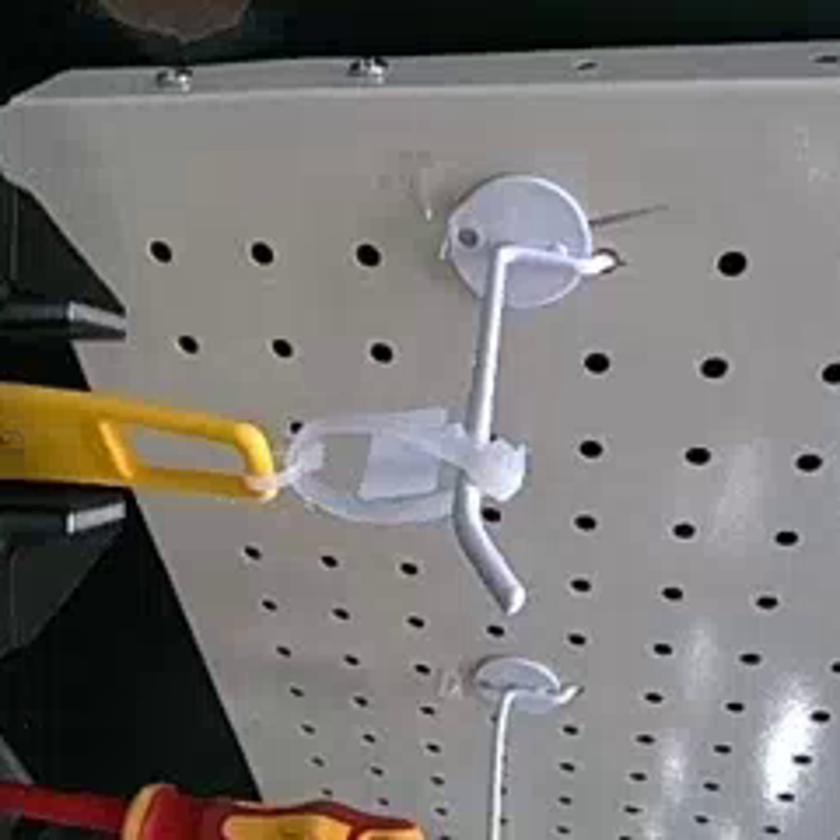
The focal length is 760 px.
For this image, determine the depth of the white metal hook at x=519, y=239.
Seen from the camera, the white metal hook at x=519, y=239 lies at a depth of 0.176m.
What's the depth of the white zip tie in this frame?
The range from the camera to the white zip tie is 0.115m.
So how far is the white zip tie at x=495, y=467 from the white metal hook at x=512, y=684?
Straight-line distance, the white zip tie at x=495, y=467 to the white metal hook at x=512, y=684: 0.195m.
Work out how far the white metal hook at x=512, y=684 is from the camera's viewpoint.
The white metal hook at x=512, y=684 is at a depth of 0.285m.
